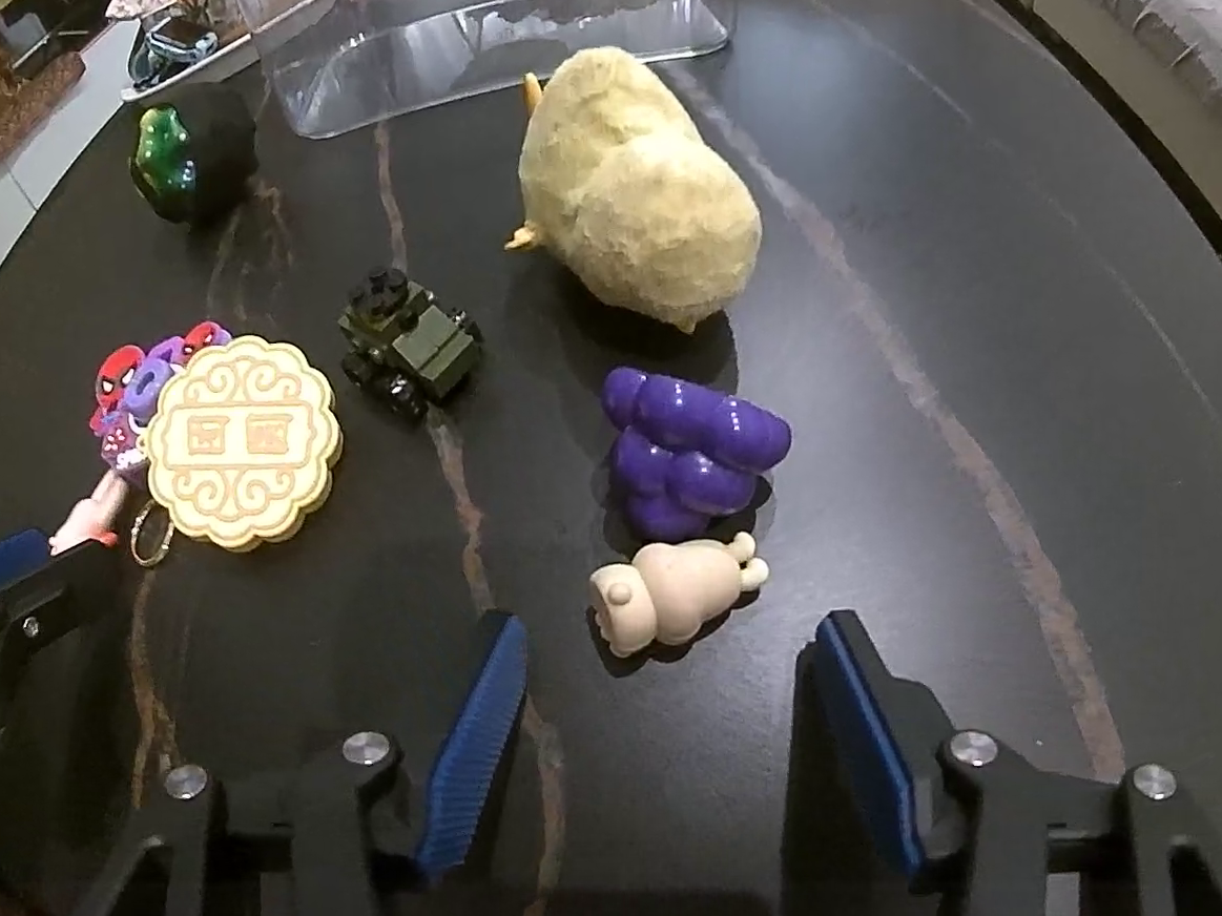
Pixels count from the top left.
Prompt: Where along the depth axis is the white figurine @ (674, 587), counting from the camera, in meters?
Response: 0.118 meters

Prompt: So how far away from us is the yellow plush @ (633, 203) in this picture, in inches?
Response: 5.1 inches

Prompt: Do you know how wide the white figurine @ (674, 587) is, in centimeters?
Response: 1.9 centimeters

